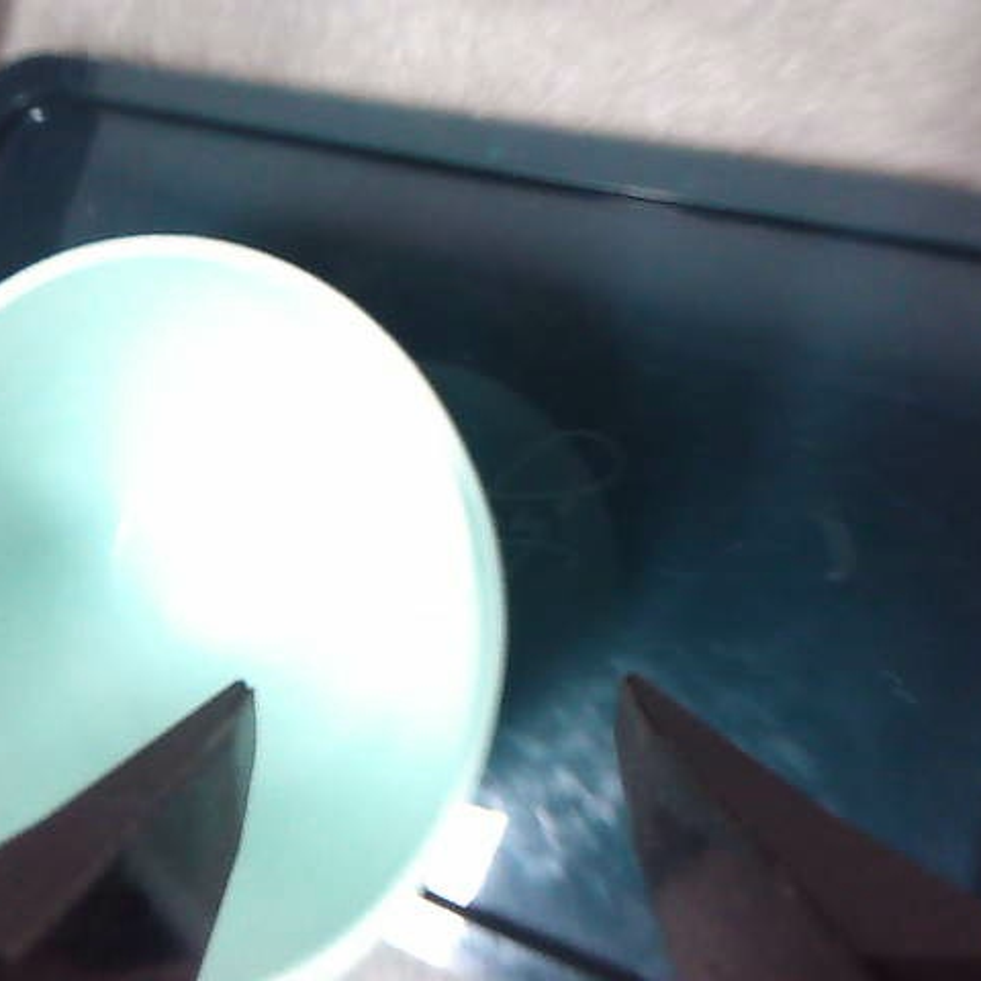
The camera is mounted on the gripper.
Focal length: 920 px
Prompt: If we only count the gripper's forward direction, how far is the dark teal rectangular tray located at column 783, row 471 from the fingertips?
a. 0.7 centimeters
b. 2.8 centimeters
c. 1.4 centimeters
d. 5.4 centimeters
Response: d

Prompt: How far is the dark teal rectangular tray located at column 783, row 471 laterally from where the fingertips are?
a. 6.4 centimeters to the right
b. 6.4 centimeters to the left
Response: a

